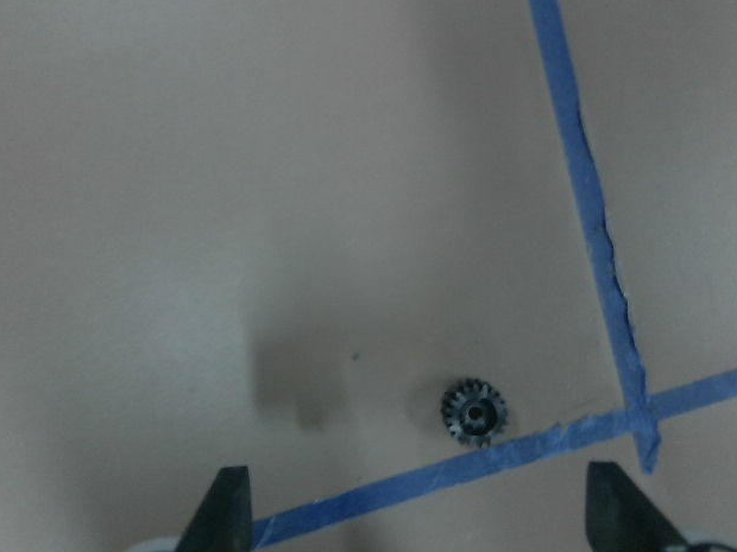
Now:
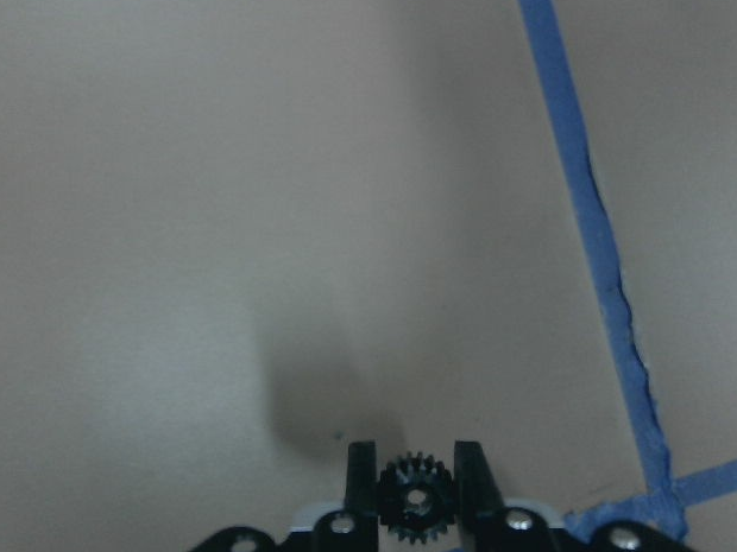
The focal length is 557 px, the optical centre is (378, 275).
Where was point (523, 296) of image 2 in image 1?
[519, 234]
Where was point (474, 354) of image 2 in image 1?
[476, 285]
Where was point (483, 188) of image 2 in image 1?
[485, 137]
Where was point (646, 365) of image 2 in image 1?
[625, 295]
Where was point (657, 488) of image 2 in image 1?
[634, 403]
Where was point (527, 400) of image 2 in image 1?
[521, 326]
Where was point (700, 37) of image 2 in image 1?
[679, 3]
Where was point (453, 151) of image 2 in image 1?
[459, 104]
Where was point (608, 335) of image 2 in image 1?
[592, 269]
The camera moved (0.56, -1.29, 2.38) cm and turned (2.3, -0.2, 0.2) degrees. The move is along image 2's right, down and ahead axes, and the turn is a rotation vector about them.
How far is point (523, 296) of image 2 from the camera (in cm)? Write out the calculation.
In image 1: (519, 234)
Lens distortion: small
Corrected for the turn = (519, 234) rotated by (-2.3, 0.2, -0.2) degrees = (521, 256)
Parallax in y = 256 - 296 = -40 px
Pixels from centre = 256 - 275 = -19 px
Depth = (focal length × move down - pixels from centre × move ahead) / parallax = (557 × (-1.29) - (-19) × 2.38) / (-40) = (-718.53 - (-45.22)) / (-40) = -673.31 / (-40) = 16.8 cm
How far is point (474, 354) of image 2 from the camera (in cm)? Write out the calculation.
In image 1: (476, 285)
Lens distortion: small
Corrected for the turn = (476, 285) rotated by (-2.3, 0.2, -0.2) degrees = (478, 307)
Parallax in y = 307 - 354 = -47 px
Pixels from centre = 307 - 275 = 32 px
Depth = (focal length × move down - pixels from centre × move ahead) / parallax = (557 × (-1.29) - 32 × 2.38) / (-47) = (-718.53 - 76.16) / (-47) = -794.69 / (-47) = 16.9 cm
